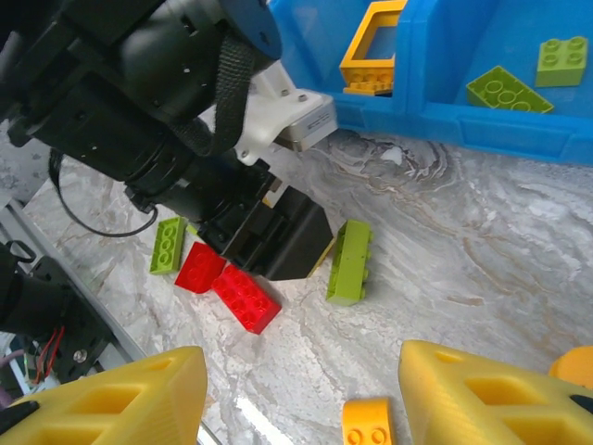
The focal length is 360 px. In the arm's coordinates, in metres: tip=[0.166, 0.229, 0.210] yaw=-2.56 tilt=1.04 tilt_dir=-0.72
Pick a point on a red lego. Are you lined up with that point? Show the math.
Red lego: at (247, 301)
Spot straight below the gripper: (418, 407)
Gap right in the picture ≈ -0.127 m
Gap up in the picture ≈ 0.087 m
Picture right, in the arm's axes = (cos(yaw), sin(yaw)) = (cos(-2.56), sin(-2.56)) = (-0.836, -0.549)
Picture up, in the arm's axes = (-sin(yaw), cos(yaw)) = (0.549, -0.836)
Move = gap right · picture right + gap up · picture up = -0.127 · (-0.836, -0.549) + 0.087 · (0.549, -0.836) = (0.154, -0.003) m
Goal = tip + move = (0.166, 0.229) + (0.154, -0.003) = (0.320, 0.226) m
Length of the move = √(0.154² + (-0.003)²) = 0.154 m
Lined up (within 0.02 m)? 0.154 ≥ 0.02, so no
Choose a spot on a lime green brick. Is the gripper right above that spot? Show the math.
Lime green brick: at (165, 261)
Spot straight below the gripper: (418, 407)
Gap right in the picture ≈ -0.235 m
Gap up in the picture ≈ 0.147 m
Picture right, in the arm's axes = (cos(yaw), sin(yaw)) = (cos(-2.56), sin(-2.56)) = (-0.836, -0.549)
Picture up, in the arm's axes = (-sin(yaw), cos(yaw)) = (0.549, -0.836)
Move = gap right · picture right + gap up · picture up = -0.235 · (-0.836, -0.549) + 0.147 · (0.549, -0.836) = (0.277, 0.006) m
Goal = tip + move = (0.166, 0.229) + (0.277, 0.006) = (0.443, 0.235) m
Length of the move = √(0.277² + 0.006²) = 0.277 m
Lined up (within 0.02 m)? 0.277 ≥ 0.02, so no
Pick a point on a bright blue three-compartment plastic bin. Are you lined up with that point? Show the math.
Bright blue three-compartment plastic bin: at (449, 41)
Spot straight below the gripper: (418, 407)
Gap right in the picture ≈ 0.082 m
Gap up in the picture ≈ 0.254 m
Picture right, in the arm's axes = (cos(yaw), sin(yaw)) = (cos(-2.56), sin(-2.56)) = (-0.836, -0.549)
Picture up, in the arm's axes = (-sin(yaw), cos(yaw)) = (0.549, -0.836)
Move = gap right · picture right + gap up · picture up = 0.082 · (-0.836, -0.549) + 0.254 · (0.549, -0.836) = (0.071, -0.257) m
Goal = tip + move = (0.166, 0.229) + (0.071, -0.257) = (0.237, -0.028) m
Length of the move = √(0.071² + (-0.257)²) = 0.267 m
Lined up (within 0.02 m)? 0.267 ≥ 0.02, so no
